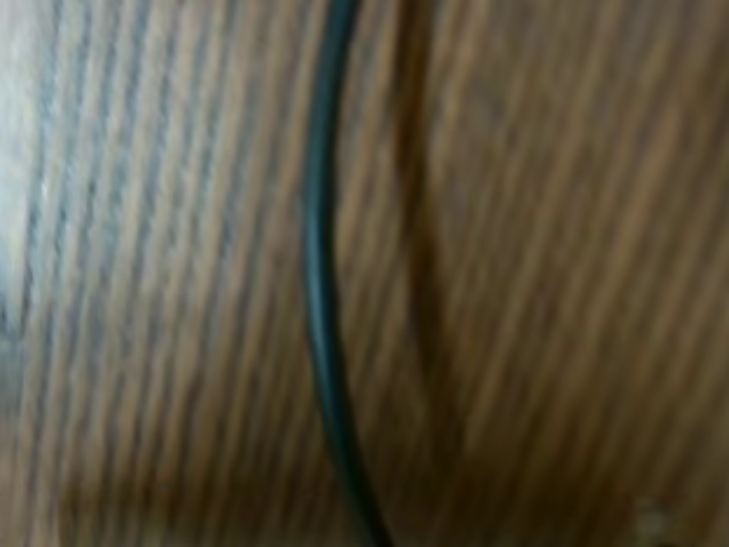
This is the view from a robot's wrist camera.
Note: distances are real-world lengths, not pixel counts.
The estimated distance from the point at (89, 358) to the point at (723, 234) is 79mm.
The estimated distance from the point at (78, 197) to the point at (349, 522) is 55mm.
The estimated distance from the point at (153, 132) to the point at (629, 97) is 55mm.
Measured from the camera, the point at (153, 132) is 88mm away.
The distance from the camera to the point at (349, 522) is 101mm.
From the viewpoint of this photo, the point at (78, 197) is 91mm away.
